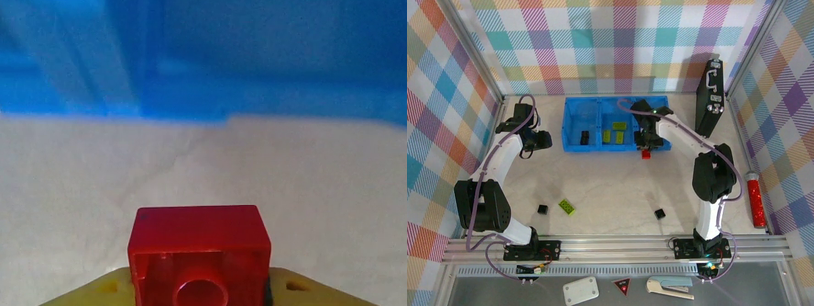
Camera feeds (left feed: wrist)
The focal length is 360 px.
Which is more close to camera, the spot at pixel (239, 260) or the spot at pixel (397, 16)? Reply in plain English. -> Between the spot at pixel (239, 260) and the spot at pixel (397, 16), the one that comes first in depth is the spot at pixel (239, 260).
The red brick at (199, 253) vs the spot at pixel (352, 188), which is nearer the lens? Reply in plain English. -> Of the spot at pixel (352, 188) and the red brick at (199, 253), the one nearer the lens is the red brick at (199, 253).
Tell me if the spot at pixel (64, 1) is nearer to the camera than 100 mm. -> Yes
